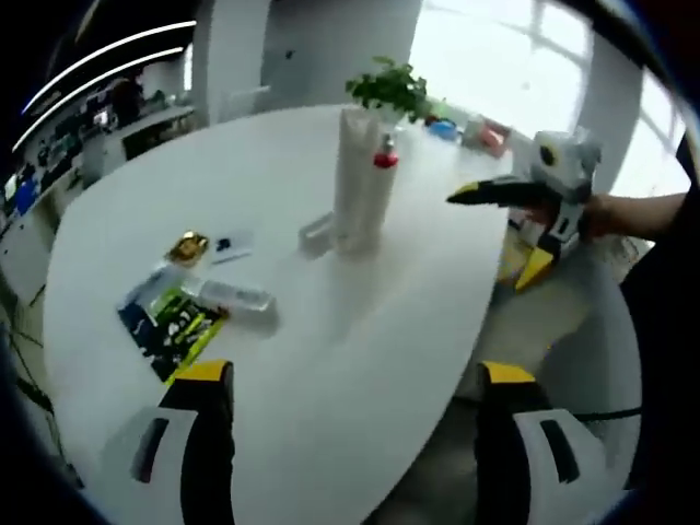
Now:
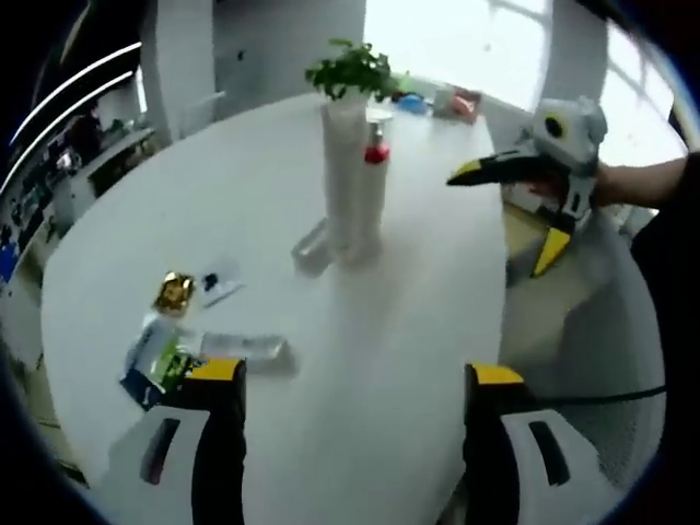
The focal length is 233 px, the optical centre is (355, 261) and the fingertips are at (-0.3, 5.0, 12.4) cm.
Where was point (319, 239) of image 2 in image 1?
[324, 227]
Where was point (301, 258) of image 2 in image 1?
[306, 239]
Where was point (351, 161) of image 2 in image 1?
[361, 163]
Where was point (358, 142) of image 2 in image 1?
[369, 148]
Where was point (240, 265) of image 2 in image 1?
[252, 236]
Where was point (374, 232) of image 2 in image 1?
[375, 228]
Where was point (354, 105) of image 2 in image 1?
[371, 115]
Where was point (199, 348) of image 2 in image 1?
[198, 292]
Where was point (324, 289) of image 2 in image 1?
[320, 270]
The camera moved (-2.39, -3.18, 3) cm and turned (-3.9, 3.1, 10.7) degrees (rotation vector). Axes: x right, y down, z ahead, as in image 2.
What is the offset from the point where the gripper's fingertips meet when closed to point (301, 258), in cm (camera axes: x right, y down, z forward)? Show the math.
Match in image 1: (306, 239)
Lens distortion: small
With the camera's turn undone = (306, 239) rotated by (3.9, -3.1, -10.7) degrees = (288, 233)
Disparity in y = 233 − 258 = -25 px
Pixels from centre = 233 − 261 = -28 px
Depth = (focal length × move down − pixels from centre × move ahead) / disparity = (233 × (-3.18) − (-28) × 3) / (-25) = (-740.94 − (-84)) / (-25) = -656.94 / (-25) = 26.3 cm
Right of the camera = (x − centre x) × depth / focal length = (301 − 355) × 26.3 / 233 = -6.1 cm
Down from the camera = (y − centre y) × depth / focal length = (258 − 261) × 26.3 / 233 = -0.3 cm
From the fingertips = (right, down, depth) − fingertips = (-6.1, -0.3, 26.3) − (-0.3, 5.0, 12.4) = (-5.8, -5.3, 13.9) cm
Between the fingers? no
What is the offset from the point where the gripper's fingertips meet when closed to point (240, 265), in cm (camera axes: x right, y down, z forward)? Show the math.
Match in image 1: (252, 236)
Lens distortion: small
With the camera's turn undone = (252, 236) rotated by (3.9, -3.1, -10.7) degrees = (231, 241)
Disparity in y = 241 − 265 = -24 px
Pixels from centre = 241 − 261 = -20 px
Depth = (focal length × move down − pixels from centre × move ahead) / disparity = (233 × (-3.18) − (-20) × 3) / (-24) = (-740.94 − (-60)) / (-24) = -680.94 / (-24) = 28.4 cm
Right of the camera ≈ -15.4 cm
Down from the camera ≈ 0.5 cm
From the fingertips = (right, down, depth) − fingertips = (-15.4, 0.5, 28.4) − (-0.3, 5.0, 12.4) = (-15.1, -4.5, 16.0) cm
Between the fingers? no
